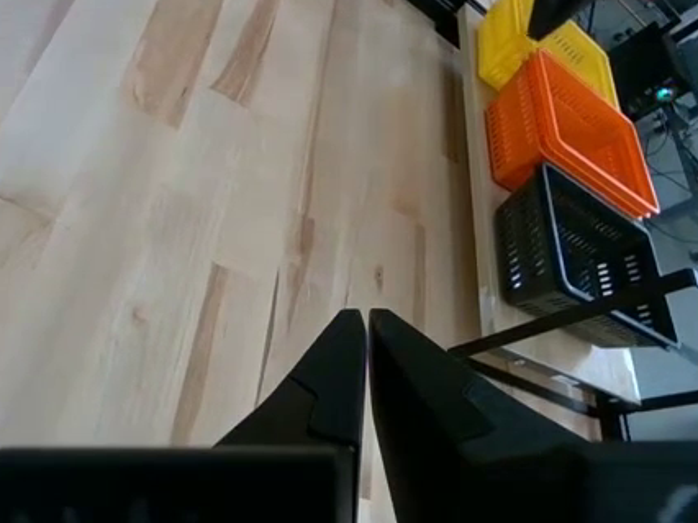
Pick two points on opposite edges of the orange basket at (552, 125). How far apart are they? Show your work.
Actual size ≈ 16.5 cm
Edge pixels: (497, 96), (642, 217)
Size in the image = √((642 - 497)² + (217 - 96)²) = 189 px
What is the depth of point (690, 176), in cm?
305.8
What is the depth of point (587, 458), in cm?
3.6
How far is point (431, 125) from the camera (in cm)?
52.8
